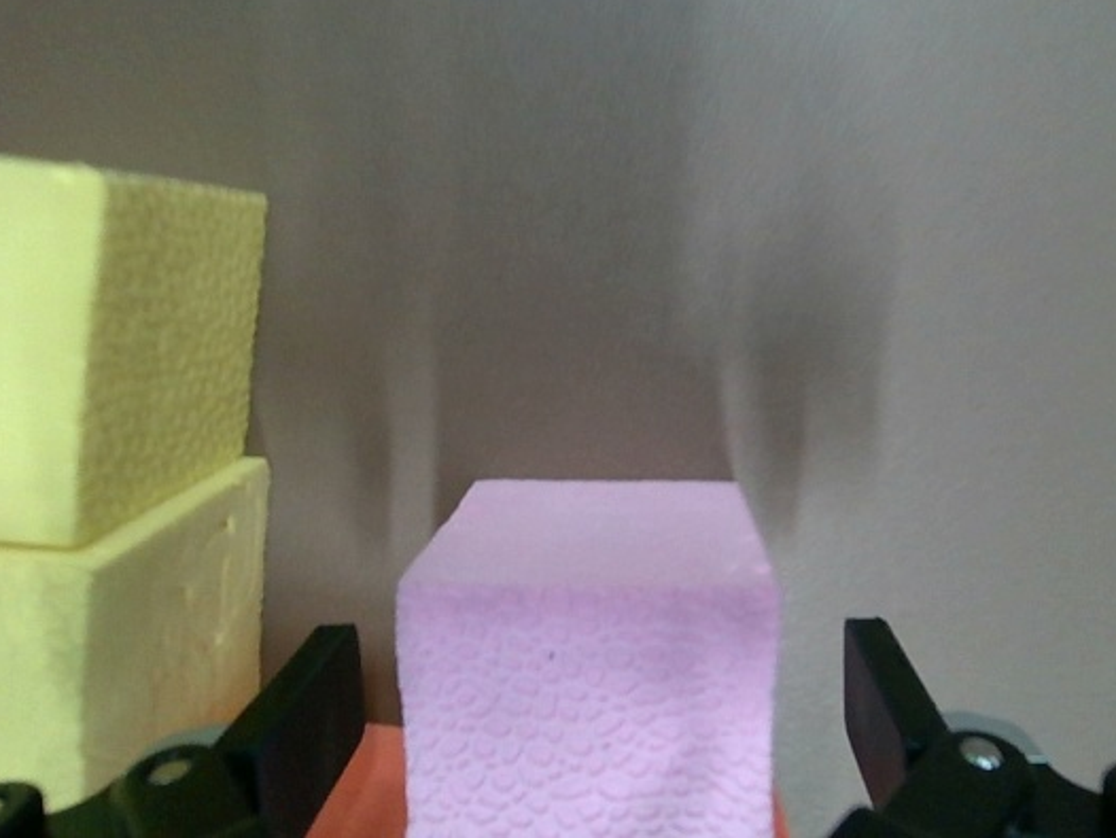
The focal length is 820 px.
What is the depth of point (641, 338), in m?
0.19
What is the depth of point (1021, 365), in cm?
19.1
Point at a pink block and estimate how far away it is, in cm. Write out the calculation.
Pixel: (590, 671)
Endpoints: (397, 658), (775, 658)
Size in the image = 775 - 397 = 378 px
True size ≈ 5.9 cm
Distance from the camera = focal length · true size / size in the image = 820 · 5.9 / 378 = 12.8 cm
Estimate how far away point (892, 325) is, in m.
0.19
